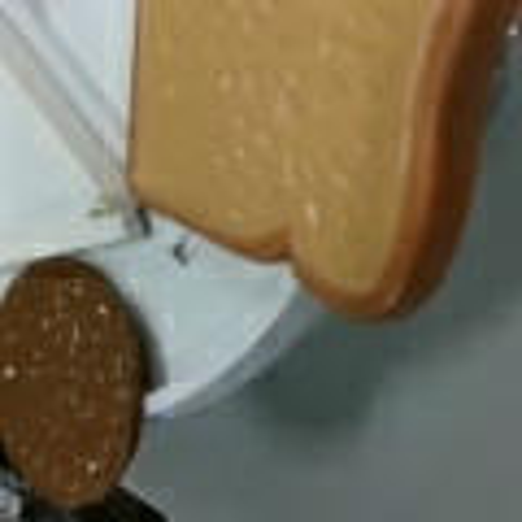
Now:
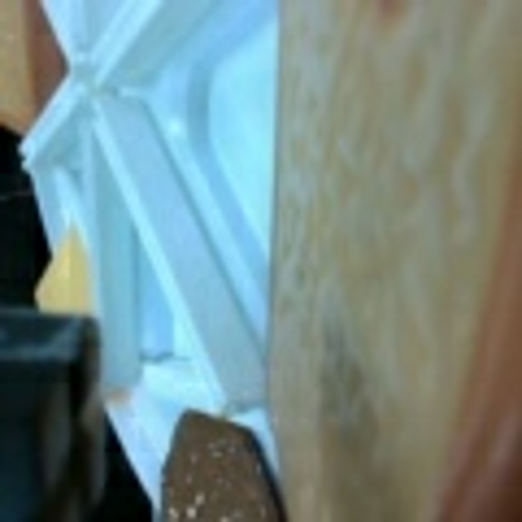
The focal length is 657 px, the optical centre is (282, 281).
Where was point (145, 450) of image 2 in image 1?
out of view
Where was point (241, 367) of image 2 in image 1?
[108, 172]
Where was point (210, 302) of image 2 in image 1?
[72, 127]
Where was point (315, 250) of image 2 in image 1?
[191, 34]
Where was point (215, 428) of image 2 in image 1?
[55, 276]
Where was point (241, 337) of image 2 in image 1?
[103, 153]
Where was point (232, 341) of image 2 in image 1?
[97, 155]
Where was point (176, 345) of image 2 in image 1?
out of view
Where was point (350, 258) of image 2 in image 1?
[230, 18]
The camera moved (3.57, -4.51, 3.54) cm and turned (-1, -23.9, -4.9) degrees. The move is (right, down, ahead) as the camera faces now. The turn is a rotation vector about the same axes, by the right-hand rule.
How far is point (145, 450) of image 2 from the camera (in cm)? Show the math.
In image 1: out of view, so can't triangulate
Depth ~ 23.1 cm
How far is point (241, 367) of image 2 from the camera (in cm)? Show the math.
In image 1: (108, 172)
Lens distortion: small
Without the rotation = (108, 172) rotated by (1, 23.9, 4.9) degrees = (397, 160)
Disparity in y = 160 - 367 = -207 px
Pixels from centre = 160 - 281 = -121 px
Depth = (focal length * move down - pixels from centre * move ahead) / disparity = (657 * (-4.51) - (-121) * 3.54) / (-207) = (-2963.07 - (-428.34)) / (-207) = -2534.73 / (-207) = 12.2 cm
